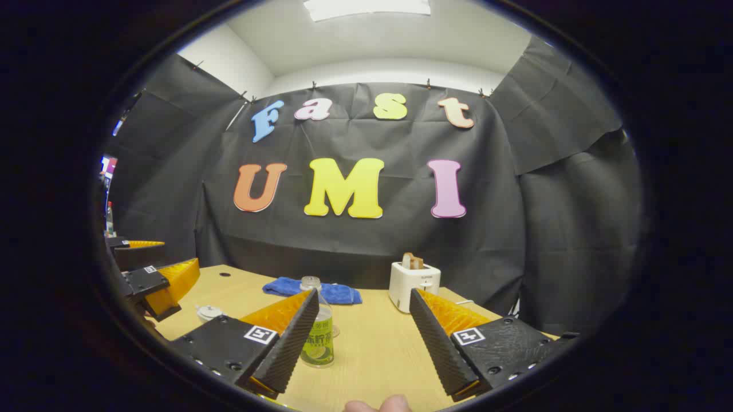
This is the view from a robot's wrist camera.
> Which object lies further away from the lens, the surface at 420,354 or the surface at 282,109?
The surface at 282,109
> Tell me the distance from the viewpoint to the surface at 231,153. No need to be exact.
About 81 cm
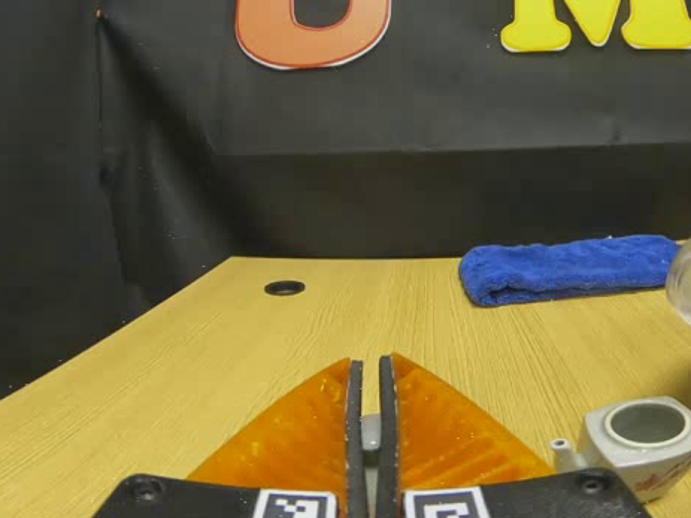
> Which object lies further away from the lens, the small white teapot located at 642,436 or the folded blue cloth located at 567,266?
The folded blue cloth
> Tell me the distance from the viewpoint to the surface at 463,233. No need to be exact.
About 69 cm
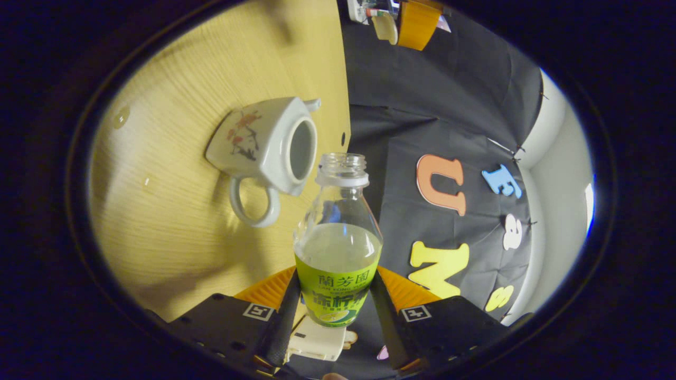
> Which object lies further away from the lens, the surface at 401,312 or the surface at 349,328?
The surface at 349,328
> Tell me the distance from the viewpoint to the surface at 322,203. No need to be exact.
About 10 cm
